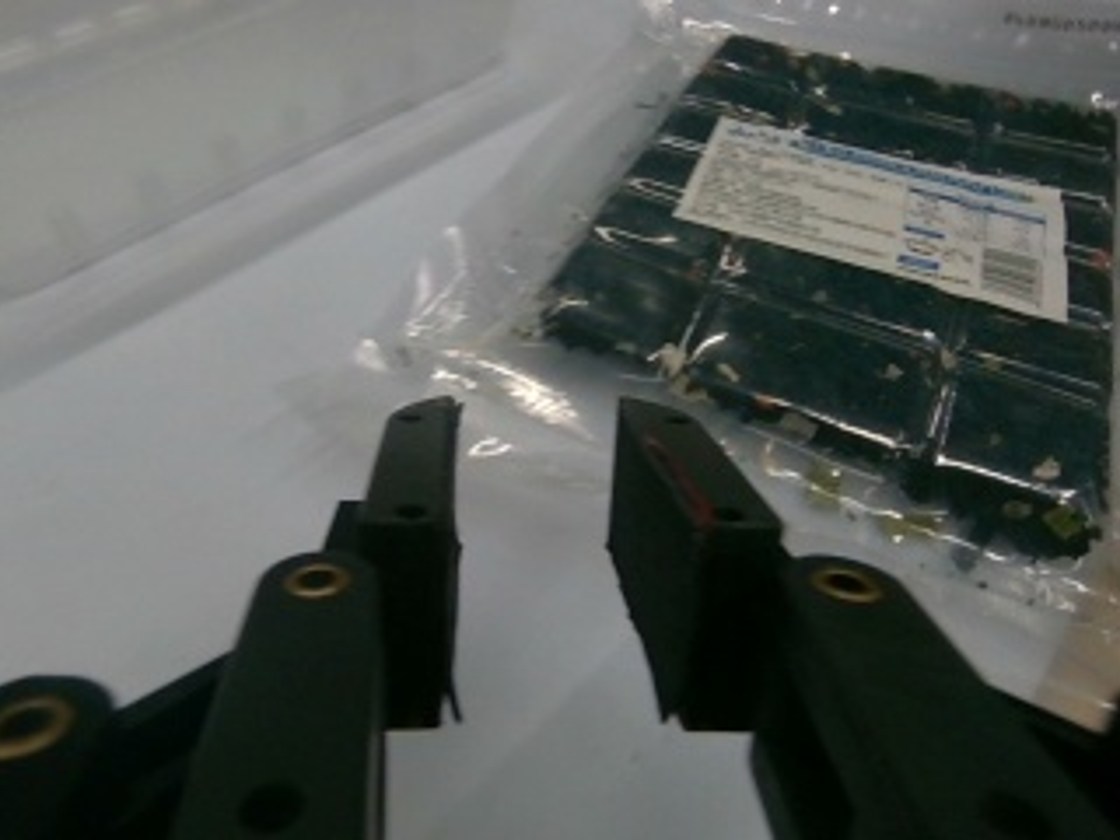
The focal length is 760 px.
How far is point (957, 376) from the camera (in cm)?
17.3
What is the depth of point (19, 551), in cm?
16.0
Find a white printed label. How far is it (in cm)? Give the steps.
Position in the image: (939, 225)
Opposite edges: (698, 165), (1061, 256)
Apparent size = sqrt((1061 - 698)^2 + (256 - 165)^2) = 374 px
Real size ≈ 9.7 cm
Depth = focal length * real size / apparent size = 760 * 9.7 / 374 = 19.7 cm
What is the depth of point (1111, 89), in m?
0.282
